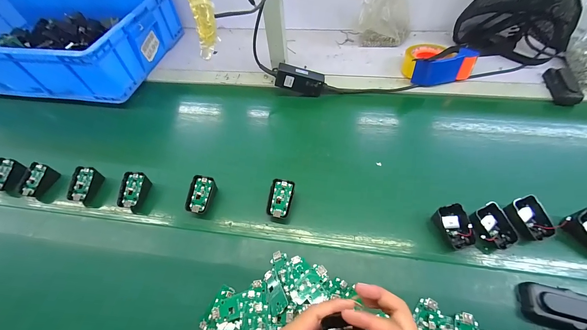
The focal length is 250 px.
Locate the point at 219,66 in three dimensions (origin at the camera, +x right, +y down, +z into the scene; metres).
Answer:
(-0.215, -0.287, 0.732)

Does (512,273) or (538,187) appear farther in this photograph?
(538,187)

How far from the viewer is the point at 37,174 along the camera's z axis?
526 mm

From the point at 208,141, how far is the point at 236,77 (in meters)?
0.214

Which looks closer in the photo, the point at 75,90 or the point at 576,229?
the point at 576,229

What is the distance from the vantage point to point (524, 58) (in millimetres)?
661

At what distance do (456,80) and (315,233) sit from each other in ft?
1.722

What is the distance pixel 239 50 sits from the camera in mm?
768

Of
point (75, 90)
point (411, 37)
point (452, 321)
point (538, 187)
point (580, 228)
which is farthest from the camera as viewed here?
point (411, 37)

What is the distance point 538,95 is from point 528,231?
0.401 metres

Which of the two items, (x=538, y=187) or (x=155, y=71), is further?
(x=155, y=71)

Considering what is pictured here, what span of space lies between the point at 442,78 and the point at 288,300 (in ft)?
2.000

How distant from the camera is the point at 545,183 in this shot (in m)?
0.529

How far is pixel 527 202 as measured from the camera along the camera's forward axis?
1.399 feet

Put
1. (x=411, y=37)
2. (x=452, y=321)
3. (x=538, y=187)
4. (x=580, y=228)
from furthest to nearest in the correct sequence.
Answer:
(x=411, y=37)
(x=538, y=187)
(x=580, y=228)
(x=452, y=321)

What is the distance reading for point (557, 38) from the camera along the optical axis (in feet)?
2.082

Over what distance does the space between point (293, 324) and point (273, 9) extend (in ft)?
1.810

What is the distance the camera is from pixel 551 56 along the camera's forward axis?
25.90 inches

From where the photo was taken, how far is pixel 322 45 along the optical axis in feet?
2.483

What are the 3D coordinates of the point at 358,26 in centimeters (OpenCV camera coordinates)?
(18.2, -39.0, 71.0)

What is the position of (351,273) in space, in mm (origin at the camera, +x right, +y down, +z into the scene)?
(91, 171, 395)

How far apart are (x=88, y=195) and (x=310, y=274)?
0.464 metres

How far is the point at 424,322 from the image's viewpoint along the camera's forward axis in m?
0.357
